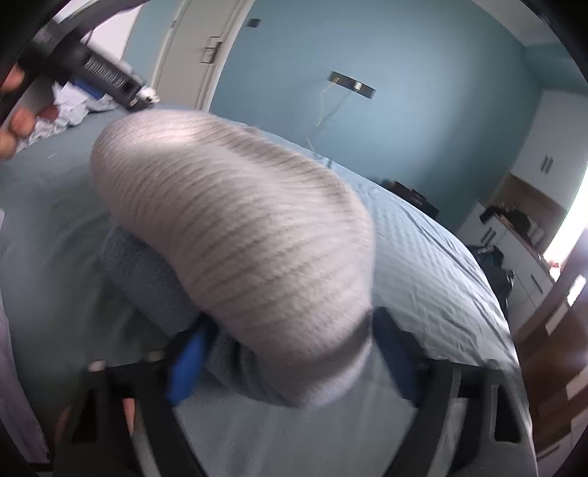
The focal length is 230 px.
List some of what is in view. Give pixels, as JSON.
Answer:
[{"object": "blue-grey garment", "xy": [147, 279]}]

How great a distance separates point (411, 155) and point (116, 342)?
1.775m

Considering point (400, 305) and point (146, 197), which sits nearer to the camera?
point (146, 197)

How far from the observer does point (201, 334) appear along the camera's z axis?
0.286ft

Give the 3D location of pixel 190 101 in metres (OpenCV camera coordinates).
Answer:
(-0.904, -1.321, 1.513)

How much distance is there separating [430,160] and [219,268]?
1766 millimetres

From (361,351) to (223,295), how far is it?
0.242 feet

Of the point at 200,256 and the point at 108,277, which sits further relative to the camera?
the point at 108,277

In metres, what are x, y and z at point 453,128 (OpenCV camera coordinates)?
(1.178, -0.905, 1.151)

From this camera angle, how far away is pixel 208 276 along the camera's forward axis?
0.275 ft

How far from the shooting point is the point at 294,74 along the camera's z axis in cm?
128.5

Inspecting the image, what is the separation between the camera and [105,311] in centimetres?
15.5

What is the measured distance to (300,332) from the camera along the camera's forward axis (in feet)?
0.274

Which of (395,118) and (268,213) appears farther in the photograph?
(395,118)

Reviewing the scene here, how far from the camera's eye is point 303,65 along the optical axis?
4.026 feet

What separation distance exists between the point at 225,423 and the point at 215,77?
2085 mm

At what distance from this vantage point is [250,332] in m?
0.084

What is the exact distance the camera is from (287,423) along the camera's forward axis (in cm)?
15.3
